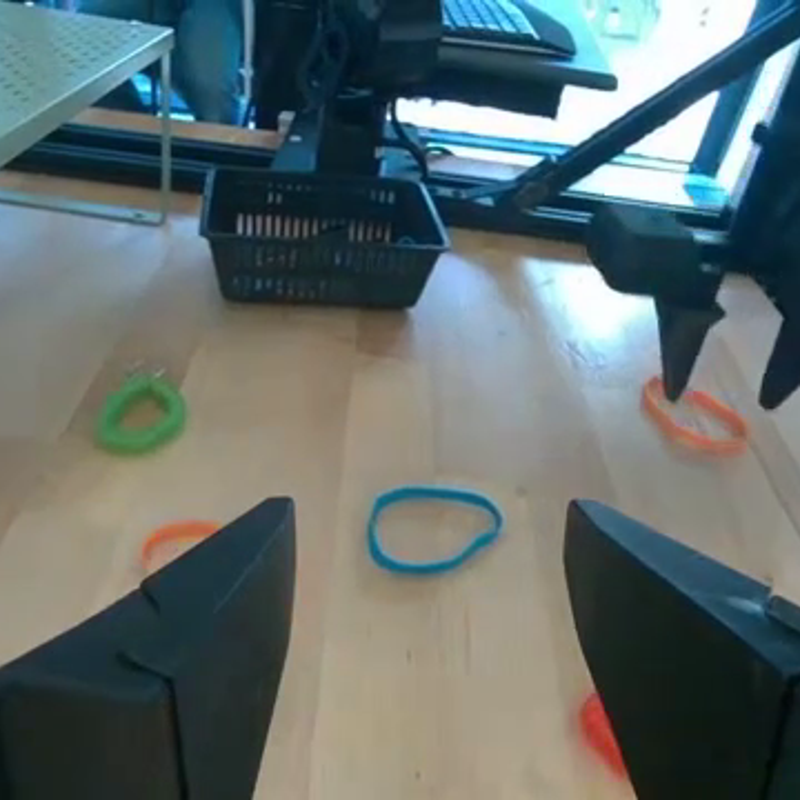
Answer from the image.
Operator: Tell me the horizontal and vertical moves to align the end effector with the black basket at [327, 241].
[1] right: 3.3 cm; up: 0.0 cm
[2] left: 3.3 cm; up: 0.0 cm
Robot: [2]
Operator: How far into the scene is the black basket at [327, 241], counting from the camera?
[1] 10.4 cm
[2] 21.4 cm
[3] 44.2 cm
[4] 91.2 cm
Robot: [3]
